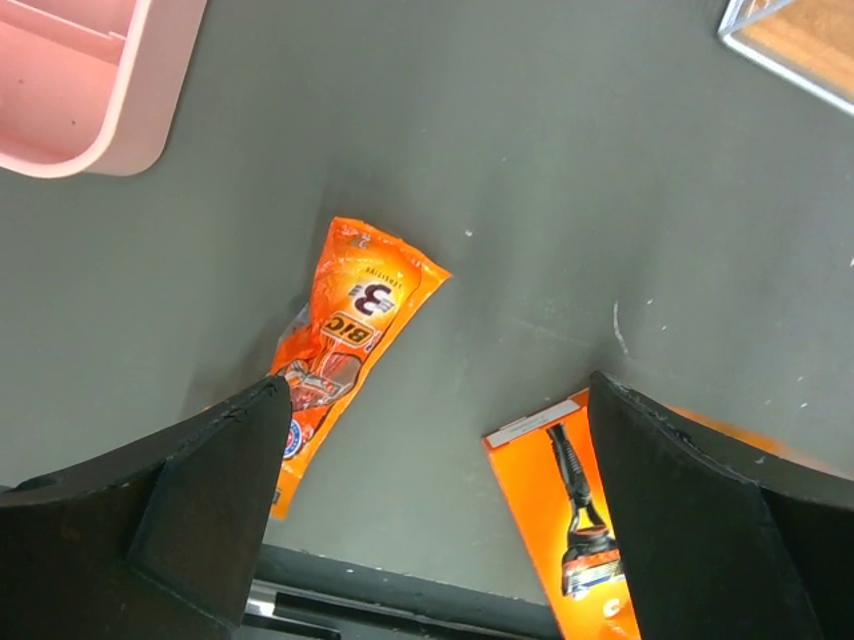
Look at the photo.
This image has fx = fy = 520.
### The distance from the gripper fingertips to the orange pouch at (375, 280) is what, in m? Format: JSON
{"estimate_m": 0.149}

